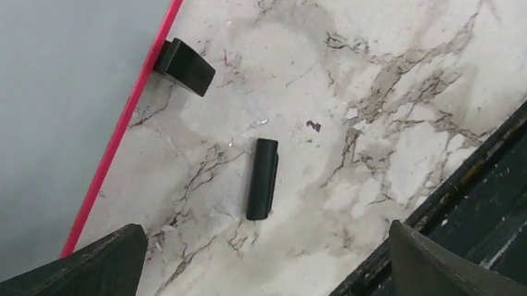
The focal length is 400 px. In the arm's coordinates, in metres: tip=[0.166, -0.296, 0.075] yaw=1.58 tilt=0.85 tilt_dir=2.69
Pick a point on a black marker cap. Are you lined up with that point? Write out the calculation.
Black marker cap: pixel (263, 178)
Spot straight below the gripper: (213, 204)
Offset right in the image ≈ 0.023 m
Offset up in the image ≈ 0.013 m
Image right, in the arm's axes = (cos(yaw), sin(yaw)) = (cos(1.58), sin(1.58)) = (-0.009, 1.000)
Image up, in the arm's axes = (-sin(yaw), cos(yaw)) = (-1.000, -0.009)
Move = offset right × image right + offset up × image up = 0.023 × (-0.009, 1.000) + 0.013 × (-1.000, -0.009) = (-0.013, 0.023) m
Goal = tip + move = (0.166, -0.296) + (-0.013, 0.023) = (0.153, -0.273) m
Length of the move = √((-0.013)² + 0.023²) = 0.026 m
Lined up (within 0.02 m)? 0.026 ≥ 0.02, so no
